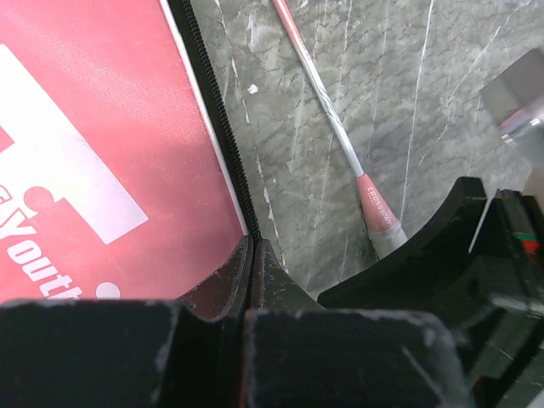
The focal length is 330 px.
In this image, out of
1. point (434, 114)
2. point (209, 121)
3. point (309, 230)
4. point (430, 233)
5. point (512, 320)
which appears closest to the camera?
point (512, 320)

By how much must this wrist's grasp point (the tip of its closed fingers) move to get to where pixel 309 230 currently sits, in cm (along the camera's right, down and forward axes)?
(3.5, 0.0, 9.6)

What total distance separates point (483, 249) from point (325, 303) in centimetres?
9.8

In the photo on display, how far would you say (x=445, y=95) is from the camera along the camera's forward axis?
281 millimetres

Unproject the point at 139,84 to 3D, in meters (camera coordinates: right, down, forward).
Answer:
(-0.074, -0.069, 0.187)

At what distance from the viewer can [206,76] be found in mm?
194

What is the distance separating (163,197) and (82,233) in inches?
2.00

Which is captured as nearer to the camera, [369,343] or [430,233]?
[369,343]

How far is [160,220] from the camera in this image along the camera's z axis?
0.667ft

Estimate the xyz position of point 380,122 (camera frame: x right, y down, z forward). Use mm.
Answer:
(85, -65, 258)

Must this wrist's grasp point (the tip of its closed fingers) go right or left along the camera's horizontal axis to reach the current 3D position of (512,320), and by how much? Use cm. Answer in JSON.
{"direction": "right", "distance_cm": 8.5}

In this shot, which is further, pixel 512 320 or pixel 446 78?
pixel 446 78

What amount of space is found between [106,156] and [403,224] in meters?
0.23

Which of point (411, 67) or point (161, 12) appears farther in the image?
point (411, 67)

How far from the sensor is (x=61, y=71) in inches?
6.95

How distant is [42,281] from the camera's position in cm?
19.0

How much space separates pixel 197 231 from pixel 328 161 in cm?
10.7

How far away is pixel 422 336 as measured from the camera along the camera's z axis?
0.03 metres

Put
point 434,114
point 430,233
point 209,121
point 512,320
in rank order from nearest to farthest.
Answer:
point 512,320, point 430,233, point 209,121, point 434,114

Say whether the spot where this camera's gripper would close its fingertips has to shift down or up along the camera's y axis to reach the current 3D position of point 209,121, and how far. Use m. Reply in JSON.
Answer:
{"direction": "up", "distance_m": 0.068}

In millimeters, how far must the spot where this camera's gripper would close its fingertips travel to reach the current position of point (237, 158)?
77

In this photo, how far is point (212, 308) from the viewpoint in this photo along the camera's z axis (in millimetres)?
74

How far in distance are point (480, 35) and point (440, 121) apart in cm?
8.7

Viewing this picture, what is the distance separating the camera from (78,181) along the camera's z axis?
0.616ft

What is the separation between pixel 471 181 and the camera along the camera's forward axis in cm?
15.5

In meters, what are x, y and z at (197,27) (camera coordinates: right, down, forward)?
(-0.042, -0.103, 0.190)

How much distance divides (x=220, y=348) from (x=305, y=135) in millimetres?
200
